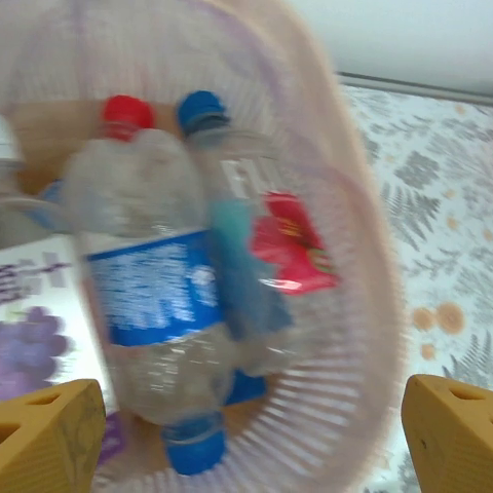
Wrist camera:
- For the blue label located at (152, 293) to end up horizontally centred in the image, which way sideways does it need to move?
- Right
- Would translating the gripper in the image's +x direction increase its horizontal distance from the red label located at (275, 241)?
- No
